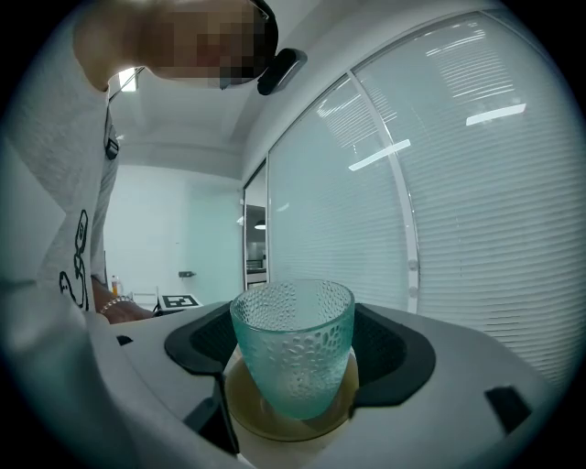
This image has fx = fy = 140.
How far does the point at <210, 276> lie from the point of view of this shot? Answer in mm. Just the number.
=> 1638
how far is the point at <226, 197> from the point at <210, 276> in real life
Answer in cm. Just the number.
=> 117.0
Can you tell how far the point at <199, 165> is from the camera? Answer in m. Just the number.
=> 1.776
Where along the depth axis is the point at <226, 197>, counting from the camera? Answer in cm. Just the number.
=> 195.2
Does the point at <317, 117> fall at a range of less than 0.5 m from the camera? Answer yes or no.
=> No.
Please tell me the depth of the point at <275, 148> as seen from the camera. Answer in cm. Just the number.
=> 129.2
